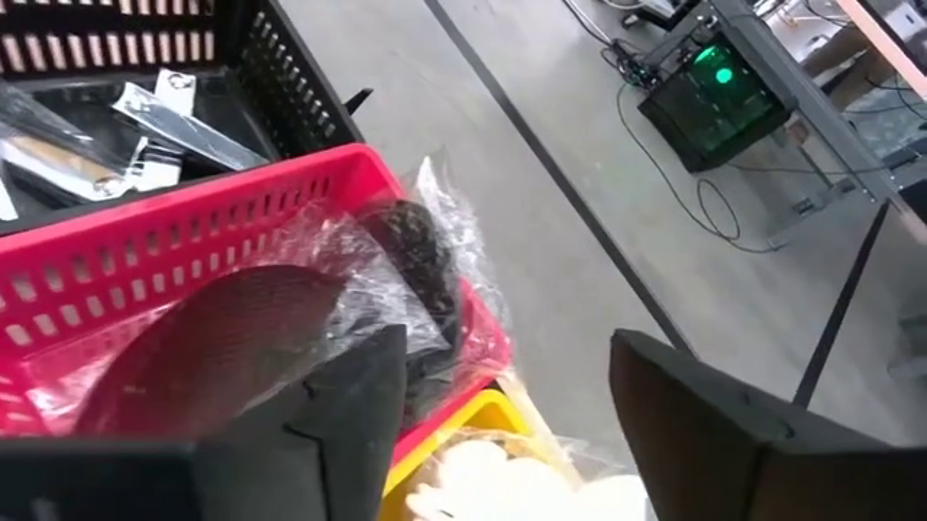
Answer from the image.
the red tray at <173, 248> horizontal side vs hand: left
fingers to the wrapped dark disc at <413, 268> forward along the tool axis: 0.07 m
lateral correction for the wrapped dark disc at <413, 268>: left
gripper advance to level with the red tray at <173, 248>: 0.06 m
